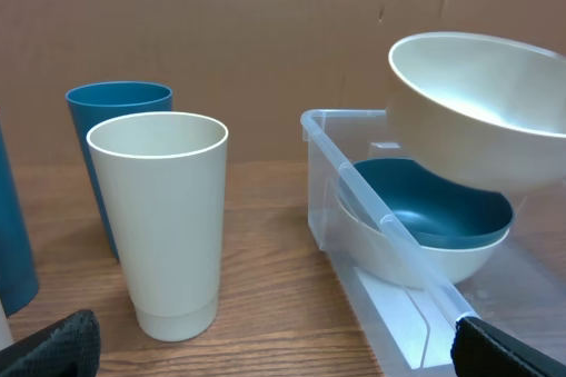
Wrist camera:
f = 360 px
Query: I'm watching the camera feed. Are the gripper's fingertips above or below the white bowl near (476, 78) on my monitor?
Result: Below.
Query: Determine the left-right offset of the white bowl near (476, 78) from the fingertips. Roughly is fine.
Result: Right 0.18 m.
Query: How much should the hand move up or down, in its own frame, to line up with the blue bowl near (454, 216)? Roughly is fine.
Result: Down 0.12 m.
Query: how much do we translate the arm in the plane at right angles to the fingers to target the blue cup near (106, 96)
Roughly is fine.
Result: Left 0.16 m / up 0.01 m.
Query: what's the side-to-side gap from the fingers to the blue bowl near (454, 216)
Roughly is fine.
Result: Right 0.20 m.
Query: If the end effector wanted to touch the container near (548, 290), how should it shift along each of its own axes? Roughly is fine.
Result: Right 0.28 m / down 0.17 m / forward 0.22 m.
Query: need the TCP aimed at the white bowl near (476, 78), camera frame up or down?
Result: Up.
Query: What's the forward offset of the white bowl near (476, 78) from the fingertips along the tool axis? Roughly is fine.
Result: 0.28 m.
